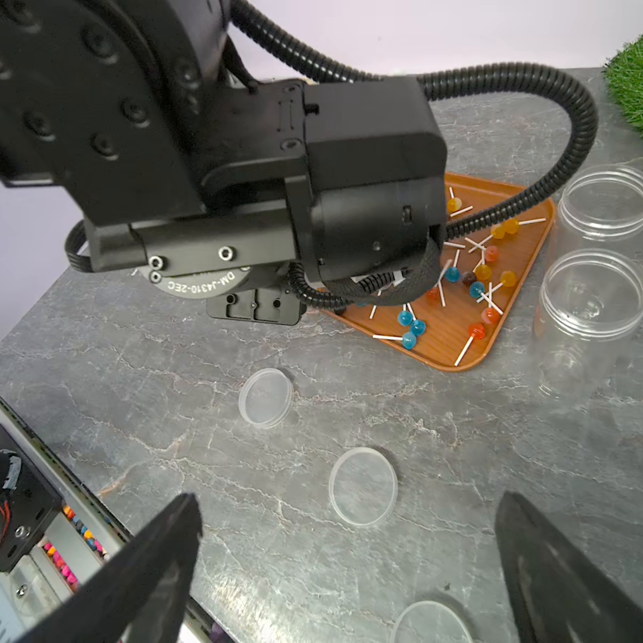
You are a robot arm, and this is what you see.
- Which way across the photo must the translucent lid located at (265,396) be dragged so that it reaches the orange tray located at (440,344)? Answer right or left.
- right
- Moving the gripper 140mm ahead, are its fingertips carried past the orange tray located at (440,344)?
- no
